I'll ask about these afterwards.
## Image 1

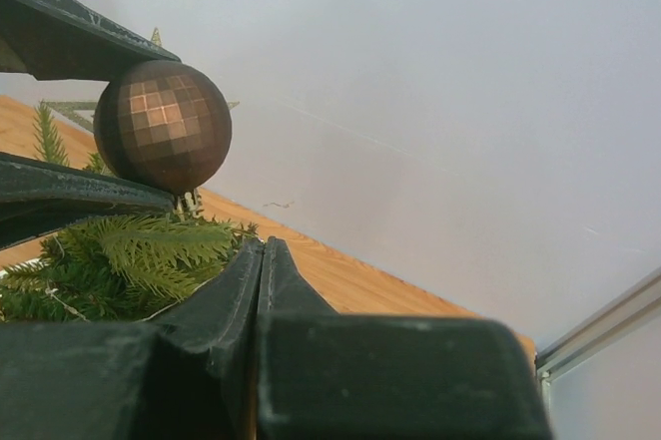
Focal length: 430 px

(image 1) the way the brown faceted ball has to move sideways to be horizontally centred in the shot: right.
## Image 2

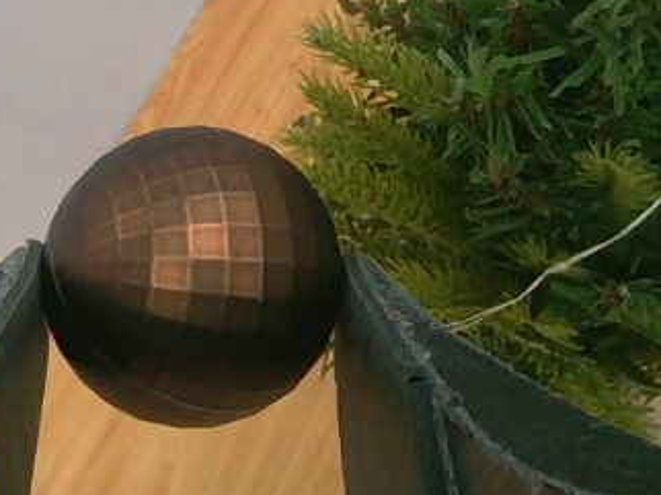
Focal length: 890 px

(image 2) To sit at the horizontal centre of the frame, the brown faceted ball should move right.
